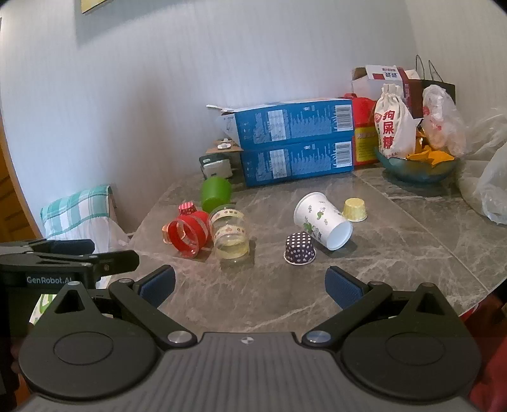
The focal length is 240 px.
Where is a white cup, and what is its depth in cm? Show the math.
Location: (316, 213)
Edge pixels: (311, 236), (334, 206)
Apparent size = sqrt((334 - 311)^2 + (236 - 206)^2) = 38 px
Physical size: about 5.6 cm
Depth = focal length * physical size / apparent size = 240 * 5.6 / 38 = 35.4 cm
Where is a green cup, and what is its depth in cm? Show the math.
Location: (217, 189)
Edge pixels: (201, 194), (231, 194)
Apparent size = 231 - 201 = 30 px
Physical size: about 6.4 cm
Depth = focal length * physical size / apparent size = 240 * 6.4 / 30 = 51.2 cm
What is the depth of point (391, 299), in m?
0.076
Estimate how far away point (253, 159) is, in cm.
59.0
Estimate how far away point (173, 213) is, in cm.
57.1
